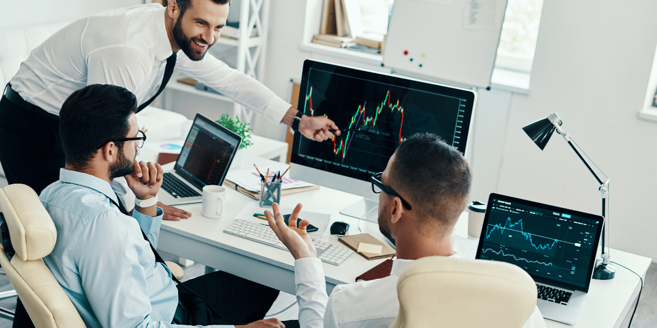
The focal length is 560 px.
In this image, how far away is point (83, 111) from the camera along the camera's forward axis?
1.30 metres

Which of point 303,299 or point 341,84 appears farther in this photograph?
point 341,84

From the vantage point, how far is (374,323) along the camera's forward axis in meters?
1.11

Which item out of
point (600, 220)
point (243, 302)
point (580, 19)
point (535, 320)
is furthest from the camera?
point (580, 19)

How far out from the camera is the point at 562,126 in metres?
3.50

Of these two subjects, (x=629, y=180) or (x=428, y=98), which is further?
(x=629, y=180)

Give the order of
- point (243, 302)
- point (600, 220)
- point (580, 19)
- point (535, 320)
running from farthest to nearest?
point (580, 19) → point (243, 302) → point (600, 220) → point (535, 320)

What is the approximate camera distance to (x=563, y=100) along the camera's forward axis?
3.50 metres

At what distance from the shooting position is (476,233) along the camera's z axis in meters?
1.92

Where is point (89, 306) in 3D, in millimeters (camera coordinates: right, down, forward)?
(-534, 319, 1246)

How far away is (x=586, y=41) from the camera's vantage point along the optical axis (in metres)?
3.37

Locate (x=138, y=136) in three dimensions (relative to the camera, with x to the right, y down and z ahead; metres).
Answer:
(-0.49, -0.07, 1.45)

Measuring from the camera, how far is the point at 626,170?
340 centimetres

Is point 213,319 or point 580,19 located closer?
point 213,319

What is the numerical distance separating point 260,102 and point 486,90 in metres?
1.86

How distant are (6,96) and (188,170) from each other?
69cm

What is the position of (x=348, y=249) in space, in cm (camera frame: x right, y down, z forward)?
(6, 26, 173)

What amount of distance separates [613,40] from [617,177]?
0.83 meters

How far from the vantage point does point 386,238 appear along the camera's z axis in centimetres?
184

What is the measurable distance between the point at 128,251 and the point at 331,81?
1011 millimetres

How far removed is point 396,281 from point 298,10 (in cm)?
338

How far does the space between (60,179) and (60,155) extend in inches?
26.2

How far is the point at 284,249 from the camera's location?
168 centimetres
